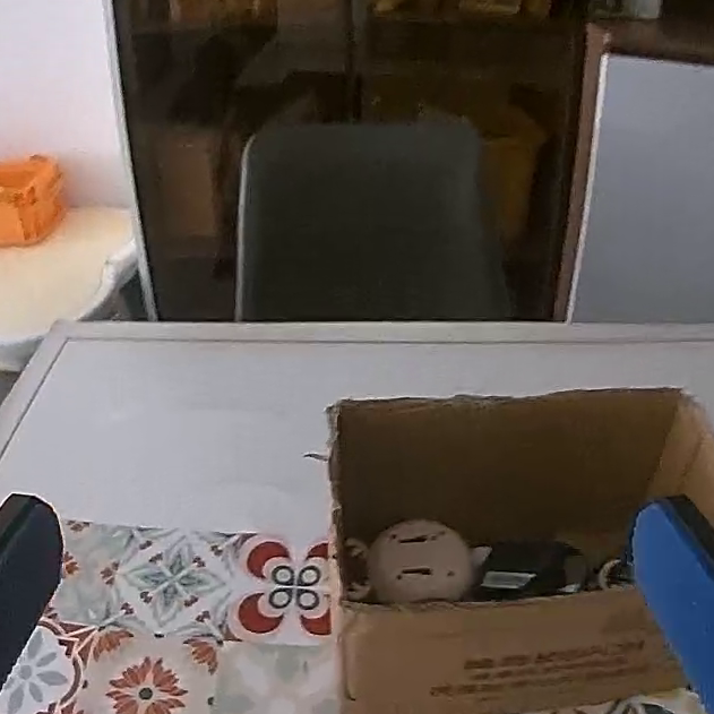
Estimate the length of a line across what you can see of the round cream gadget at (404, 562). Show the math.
Physical size ≈ 7.3 cm
Opposite edges: (365, 565), (475, 557)
Size in pixels = √((475 - 365)² + (565 - 557)²) = 110 px
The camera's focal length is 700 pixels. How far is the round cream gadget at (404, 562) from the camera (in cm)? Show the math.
Depth = focal length × physical size / size in pixels = 700 × 7.3 / 110 = 46.5 cm
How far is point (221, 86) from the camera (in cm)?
123.8
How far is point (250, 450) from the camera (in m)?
0.601
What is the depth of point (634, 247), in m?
1.185
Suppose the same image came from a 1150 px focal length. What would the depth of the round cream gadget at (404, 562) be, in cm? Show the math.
Depth = focal length × physical size / size in pixels = 1150 × 7.3 / 110 = 76.3 cm
